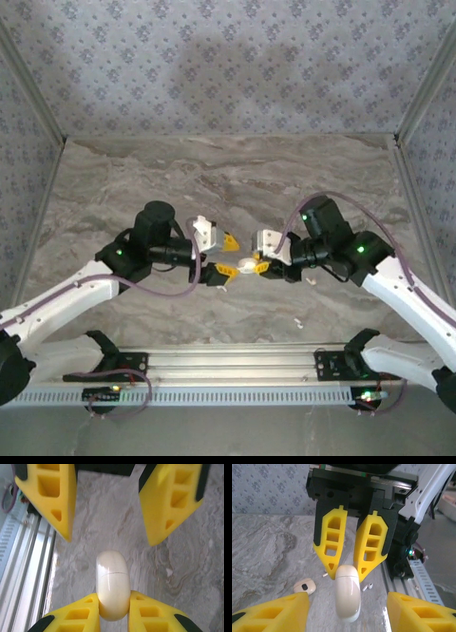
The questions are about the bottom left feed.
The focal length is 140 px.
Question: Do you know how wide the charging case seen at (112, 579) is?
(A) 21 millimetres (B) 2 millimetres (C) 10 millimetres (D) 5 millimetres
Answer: (A) 21 millimetres

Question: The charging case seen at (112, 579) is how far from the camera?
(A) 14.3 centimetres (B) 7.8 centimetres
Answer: (B) 7.8 centimetres

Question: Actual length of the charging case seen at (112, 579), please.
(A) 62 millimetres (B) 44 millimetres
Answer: (B) 44 millimetres

